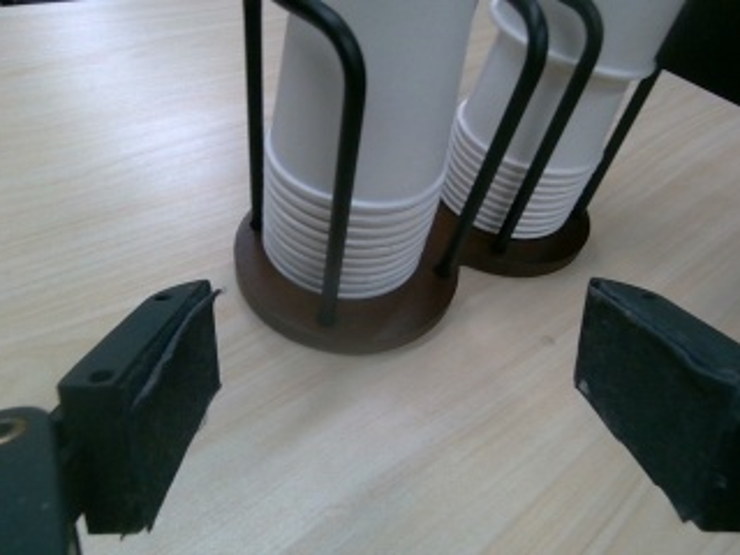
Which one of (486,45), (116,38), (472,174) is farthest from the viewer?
(486,45)

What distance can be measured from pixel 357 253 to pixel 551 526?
0.394 ft

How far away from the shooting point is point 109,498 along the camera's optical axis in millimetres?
66

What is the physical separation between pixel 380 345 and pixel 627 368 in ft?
0.433

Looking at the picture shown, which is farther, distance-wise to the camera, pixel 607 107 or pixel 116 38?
pixel 116 38

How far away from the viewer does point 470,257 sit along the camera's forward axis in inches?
10.10

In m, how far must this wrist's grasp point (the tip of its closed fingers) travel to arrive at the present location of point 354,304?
0.103

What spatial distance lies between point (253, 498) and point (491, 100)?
19.5 cm

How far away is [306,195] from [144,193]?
123mm

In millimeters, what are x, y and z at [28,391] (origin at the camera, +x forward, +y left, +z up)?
(175, 124, -42)

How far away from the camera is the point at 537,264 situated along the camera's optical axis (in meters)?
0.258

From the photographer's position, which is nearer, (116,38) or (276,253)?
(276,253)

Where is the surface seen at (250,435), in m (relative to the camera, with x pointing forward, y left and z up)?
(0.180, 0.044, -0.058)

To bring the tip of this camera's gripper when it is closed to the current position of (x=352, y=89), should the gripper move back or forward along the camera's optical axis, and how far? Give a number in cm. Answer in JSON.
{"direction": "forward", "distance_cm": 2.1}

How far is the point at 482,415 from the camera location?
0.204m

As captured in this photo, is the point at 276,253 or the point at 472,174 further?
the point at 472,174

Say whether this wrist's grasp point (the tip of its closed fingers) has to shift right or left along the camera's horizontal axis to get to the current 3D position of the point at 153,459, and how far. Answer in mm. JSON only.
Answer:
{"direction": "left", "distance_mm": 37}

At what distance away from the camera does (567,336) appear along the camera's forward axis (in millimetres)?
242

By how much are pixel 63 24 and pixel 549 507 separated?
45.2 cm

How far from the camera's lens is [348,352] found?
20.9cm

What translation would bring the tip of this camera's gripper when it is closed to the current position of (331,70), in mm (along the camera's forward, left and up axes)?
(39, 17, 70)

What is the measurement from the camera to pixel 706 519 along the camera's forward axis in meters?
0.070

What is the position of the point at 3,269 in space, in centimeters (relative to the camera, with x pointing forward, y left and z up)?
(20.9, 16.0, 0.4)

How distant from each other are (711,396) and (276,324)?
0.165 m

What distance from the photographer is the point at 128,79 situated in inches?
13.09

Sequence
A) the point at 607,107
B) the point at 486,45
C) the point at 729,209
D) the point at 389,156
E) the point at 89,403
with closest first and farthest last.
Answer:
the point at 89,403, the point at 389,156, the point at 607,107, the point at 729,209, the point at 486,45

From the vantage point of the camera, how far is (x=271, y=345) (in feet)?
0.682
